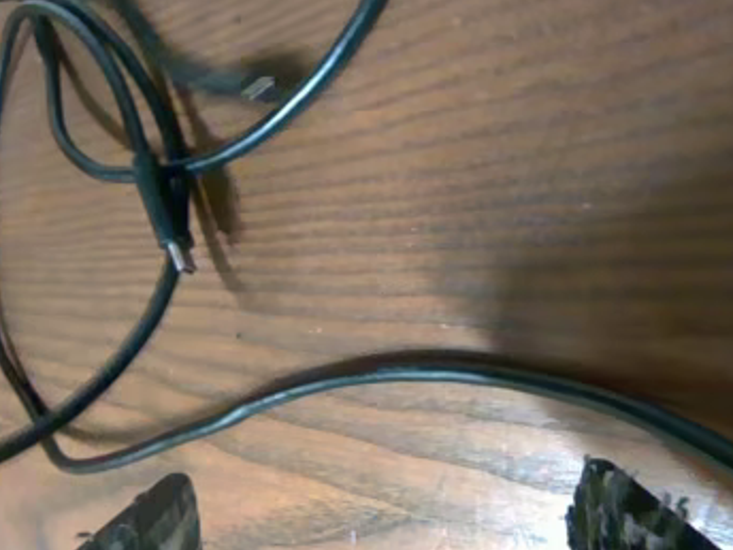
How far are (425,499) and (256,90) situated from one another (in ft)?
0.34

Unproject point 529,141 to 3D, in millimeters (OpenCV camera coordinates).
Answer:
(29, -24, 124)

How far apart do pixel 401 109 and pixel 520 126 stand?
1.10 inches

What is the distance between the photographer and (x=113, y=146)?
214 mm

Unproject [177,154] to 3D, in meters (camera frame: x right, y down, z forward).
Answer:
(-0.051, -0.033, 0.188)

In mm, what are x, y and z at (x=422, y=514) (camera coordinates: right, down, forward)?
(12, 49, 140)

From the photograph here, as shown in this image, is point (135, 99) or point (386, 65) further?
point (135, 99)

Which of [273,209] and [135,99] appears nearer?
[273,209]

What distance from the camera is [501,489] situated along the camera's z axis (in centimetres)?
12.9

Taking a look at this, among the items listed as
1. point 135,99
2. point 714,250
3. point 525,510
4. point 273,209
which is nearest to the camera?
point 714,250

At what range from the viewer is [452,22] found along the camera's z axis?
0.13m

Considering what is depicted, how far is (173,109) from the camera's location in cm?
19.3

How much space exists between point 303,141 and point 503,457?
83mm

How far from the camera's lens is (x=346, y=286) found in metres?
0.15

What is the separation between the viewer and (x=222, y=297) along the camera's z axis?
180 millimetres

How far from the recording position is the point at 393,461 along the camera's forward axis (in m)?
0.14

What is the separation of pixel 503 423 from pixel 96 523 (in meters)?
0.16

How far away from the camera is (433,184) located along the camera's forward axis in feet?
0.45

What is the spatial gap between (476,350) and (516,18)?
2.43 inches

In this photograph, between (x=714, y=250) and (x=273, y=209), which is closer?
(x=714, y=250)

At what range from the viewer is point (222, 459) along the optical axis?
18.1 centimetres

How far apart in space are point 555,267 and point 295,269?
0.213 feet

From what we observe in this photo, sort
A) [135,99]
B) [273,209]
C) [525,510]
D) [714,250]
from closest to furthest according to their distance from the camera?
[714,250] < [525,510] < [273,209] < [135,99]
